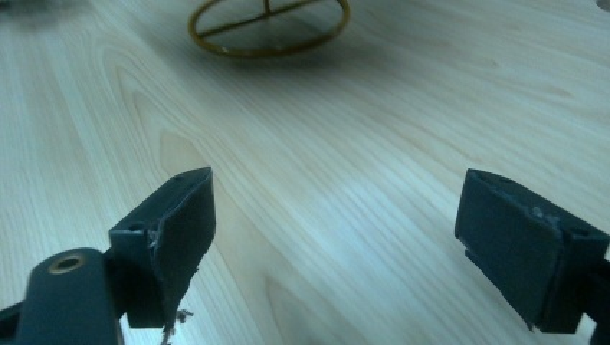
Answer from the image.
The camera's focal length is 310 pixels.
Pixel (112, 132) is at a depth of 0.211m.
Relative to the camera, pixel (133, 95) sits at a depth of 0.238m.
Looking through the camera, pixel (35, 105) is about 0.234m away.
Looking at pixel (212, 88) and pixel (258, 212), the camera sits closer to pixel (258, 212).
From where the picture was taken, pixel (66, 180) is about 0.184m away.
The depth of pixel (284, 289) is 0.138m.
